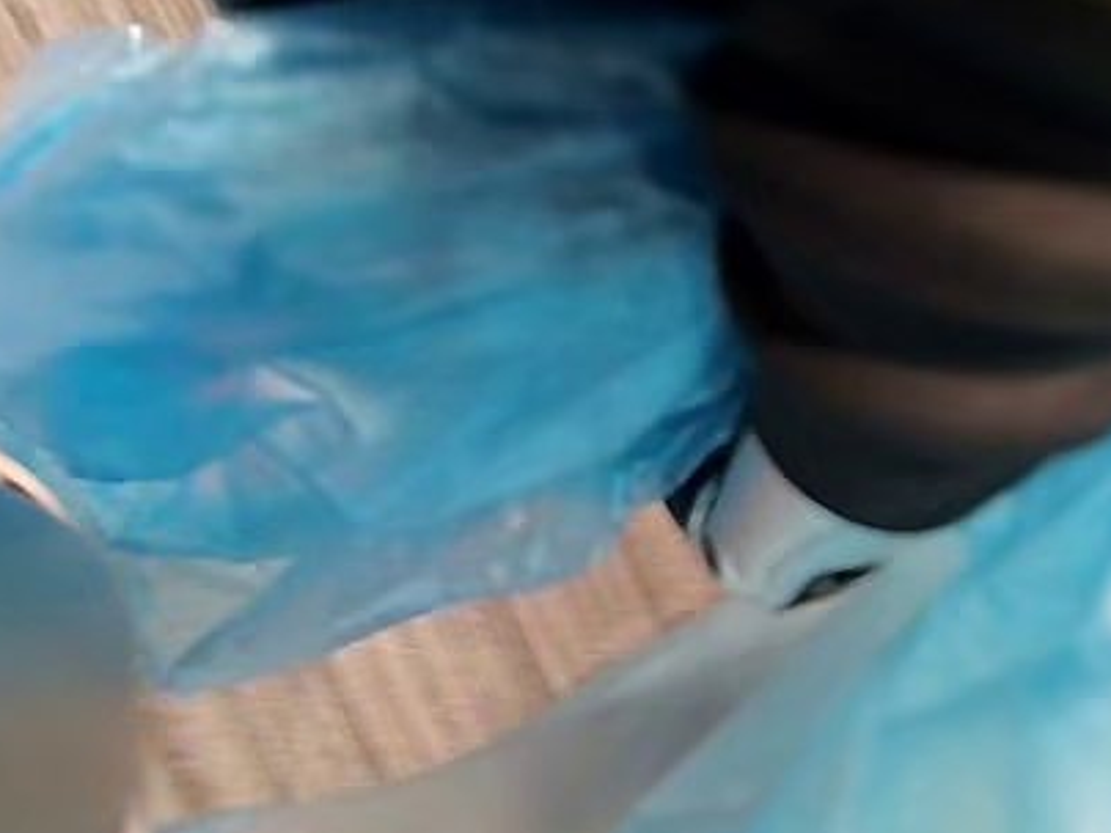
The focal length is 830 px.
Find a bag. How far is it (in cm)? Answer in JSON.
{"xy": [328, 298], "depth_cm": 6.6}
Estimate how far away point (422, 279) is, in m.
0.064
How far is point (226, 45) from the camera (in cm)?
6.9
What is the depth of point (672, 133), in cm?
6.3
